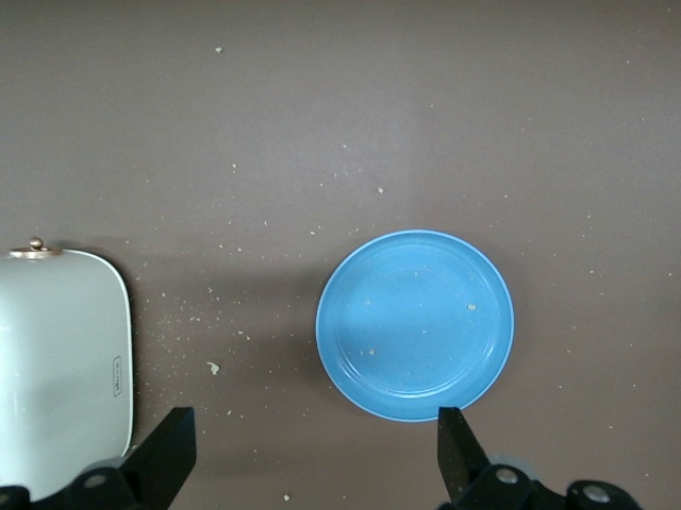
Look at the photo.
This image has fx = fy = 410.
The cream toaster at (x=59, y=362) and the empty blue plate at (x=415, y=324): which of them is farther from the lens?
the empty blue plate
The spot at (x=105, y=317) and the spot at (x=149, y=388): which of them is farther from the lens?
the spot at (x=149, y=388)
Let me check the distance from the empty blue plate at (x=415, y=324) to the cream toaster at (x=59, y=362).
0.315 meters
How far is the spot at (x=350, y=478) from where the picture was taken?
0.455 meters
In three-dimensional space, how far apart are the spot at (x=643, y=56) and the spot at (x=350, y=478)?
0.537 meters
